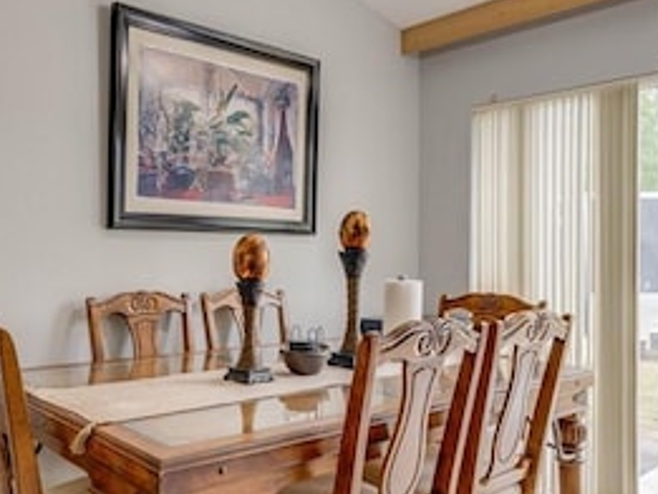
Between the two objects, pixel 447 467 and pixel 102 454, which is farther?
pixel 447 467

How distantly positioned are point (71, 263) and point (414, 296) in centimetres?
126

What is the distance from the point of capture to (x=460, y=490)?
69.9 inches

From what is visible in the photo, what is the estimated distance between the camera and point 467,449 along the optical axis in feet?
5.73

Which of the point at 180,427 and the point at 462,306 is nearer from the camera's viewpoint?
the point at 180,427

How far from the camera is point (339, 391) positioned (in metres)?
1.85

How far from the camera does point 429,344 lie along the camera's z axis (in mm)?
1481

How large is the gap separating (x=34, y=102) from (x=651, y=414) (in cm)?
301

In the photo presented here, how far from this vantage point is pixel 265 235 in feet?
10.1

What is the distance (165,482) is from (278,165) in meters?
2.14

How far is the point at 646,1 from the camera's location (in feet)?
10.7

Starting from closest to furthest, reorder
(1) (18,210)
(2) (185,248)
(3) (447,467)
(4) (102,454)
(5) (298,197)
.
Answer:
1. (4) (102,454)
2. (3) (447,467)
3. (1) (18,210)
4. (2) (185,248)
5. (5) (298,197)

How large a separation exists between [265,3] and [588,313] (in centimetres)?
213

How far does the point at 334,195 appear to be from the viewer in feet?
11.4

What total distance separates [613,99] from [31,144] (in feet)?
8.66

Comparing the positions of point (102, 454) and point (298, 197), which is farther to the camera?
point (298, 197)

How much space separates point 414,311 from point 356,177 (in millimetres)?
1498

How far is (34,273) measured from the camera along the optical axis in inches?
86.6

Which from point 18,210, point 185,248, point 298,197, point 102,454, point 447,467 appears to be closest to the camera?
point 102,454

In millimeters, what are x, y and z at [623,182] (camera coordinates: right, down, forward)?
(1295, -289, 3272)

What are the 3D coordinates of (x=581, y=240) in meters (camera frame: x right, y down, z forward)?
(1.16, -0.03, 3.39)

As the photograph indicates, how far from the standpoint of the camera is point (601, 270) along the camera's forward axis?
3.33 metres

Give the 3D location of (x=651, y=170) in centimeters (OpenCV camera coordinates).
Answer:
(141, -34, 328)
